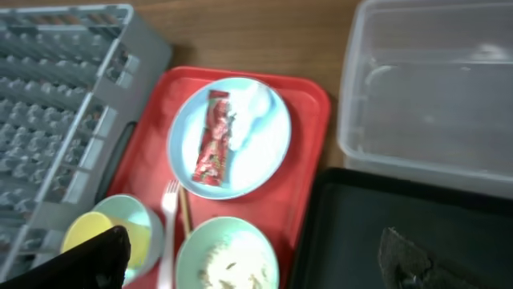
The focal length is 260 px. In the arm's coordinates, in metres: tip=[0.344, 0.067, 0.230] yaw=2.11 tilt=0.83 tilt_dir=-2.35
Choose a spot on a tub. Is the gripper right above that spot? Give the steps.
Tub: at (434, 88)
Going straight down, the gripper lands at: (306, 244)
Offset right in the image ≈ 0.171 m
Offset up in the image ≈ 0.183 m
Image right, in the arm's axes = (cos(yaw), sin(yaw)) = (cos(2.11), sin(2.11)) = (-0.513, 0.858)
Image up, in the arm's axes = (-sin(yaw), cos(yaw)) = (-0.858, -0.513)
Move = offset right · image right + offset up · image up = 0.171 · (-0.513, 0.858) + 0.183 · (-0.858, -0.513) = (-0.245, 0.053) m
Goal = tip + move = (0.344, 0.067) + (-0.245, 0.053) = (0.099, 0.120) m
Length of the move = √((-0.245)² + 0.053²) = 0.251 m
Lined up (within 0.02 m)? 0.251 ≥ 0.02, so no
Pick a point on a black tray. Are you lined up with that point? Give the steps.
Black tray: at (361, 233)
Going straight down, the gripper lands at: (306, 244)
Offset right in the image ≈ 0.063 m
Offset up in the image ≈ 0.012 m
Image right, in the arm's axes = (cos(yaw), sin(yaw)) = (cos(2.11), sin(2.11)) = (-0.513, 0.858)
Image up, in the arm's axes = (-sin(yaw), cos(yaw)) = (-0.858, -0.513)
Move = offset right · image right + offset up · image up = 0.063 · (-0.513, 0.858) + 0.012 · (-0.858, -0.513) = (-0.043, 0.048) m
Goal = tip + move = (0.344, 0.067) + (-0.043, 0.048) = (0.301, 0.115) m
Length of the move = √((-0.043)² + 0.048²) = 0.064 m
Lined up (within 0.02 m)? 0.064 ≥ 0.02, so no
